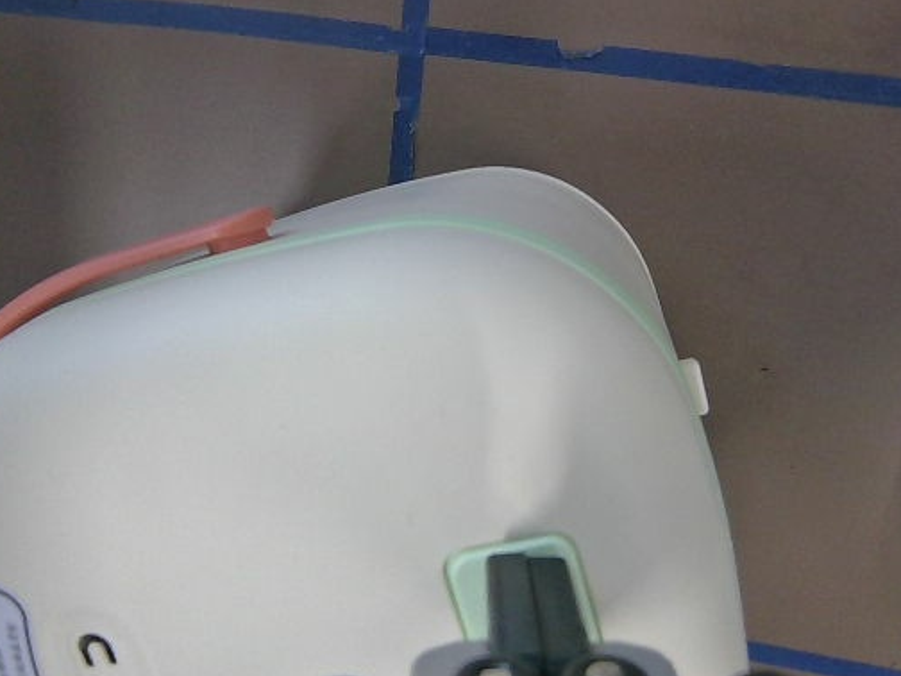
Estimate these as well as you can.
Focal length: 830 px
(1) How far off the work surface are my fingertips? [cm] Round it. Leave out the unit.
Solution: 18
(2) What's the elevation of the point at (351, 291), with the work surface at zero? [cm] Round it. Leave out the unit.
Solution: 17
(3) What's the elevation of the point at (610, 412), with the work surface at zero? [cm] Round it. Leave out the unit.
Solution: 17
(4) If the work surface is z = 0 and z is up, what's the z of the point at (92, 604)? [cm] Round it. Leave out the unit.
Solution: 19
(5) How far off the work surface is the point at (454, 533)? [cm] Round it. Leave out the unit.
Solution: 18
